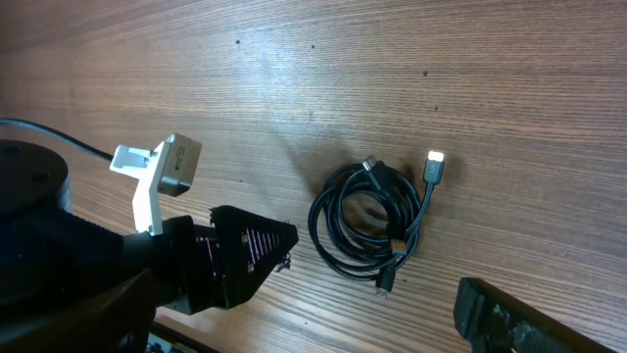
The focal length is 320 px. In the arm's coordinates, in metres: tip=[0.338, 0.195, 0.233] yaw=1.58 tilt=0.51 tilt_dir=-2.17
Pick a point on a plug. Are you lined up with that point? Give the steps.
Plug: at (434, 165)
Where the gripper would land: (415, 179)
Offset right in the image ≈ 0.018 m
Offset up in the image ≈ 0.018 m
Image right, in the arm's axes = (cos(yaw), sin(yaw)) = (cos(1.58), sin(1.58)) = (-0.009, 1.000)
Image up, in the arm's axes = (-sin(yaw), cos(yaw)) = (-1.000, -0.009)
Move = offset right × image right + offset up × image up = 0.018 × (-0.009, 1.000) + 0.018 × (-1.000, -0.009) = (-0.018, 0.018) m
Target = tip + move = (0.338, 0.195) + (-0.018, 0.018) = (0.320, 0.213) m
Length of the move = √((-0.018)² + 0.018²) = 0.025 m
Lined up (within 0.02 m)? 0.025 ≥ 0.02, so no
